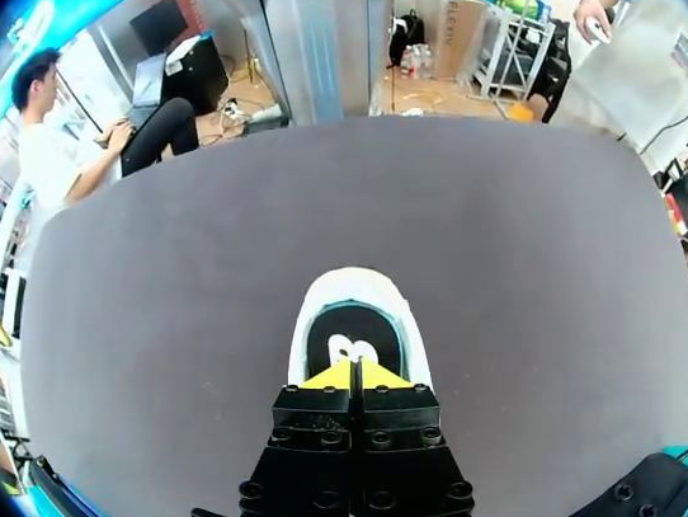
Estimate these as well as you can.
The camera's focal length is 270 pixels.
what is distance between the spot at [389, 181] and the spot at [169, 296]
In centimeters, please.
30 cm
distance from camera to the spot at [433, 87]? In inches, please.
60 in
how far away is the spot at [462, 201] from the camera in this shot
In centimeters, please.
29 cm
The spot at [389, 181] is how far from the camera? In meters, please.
0.31 m
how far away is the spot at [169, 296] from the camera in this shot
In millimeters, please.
274 mm
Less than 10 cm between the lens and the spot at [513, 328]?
No
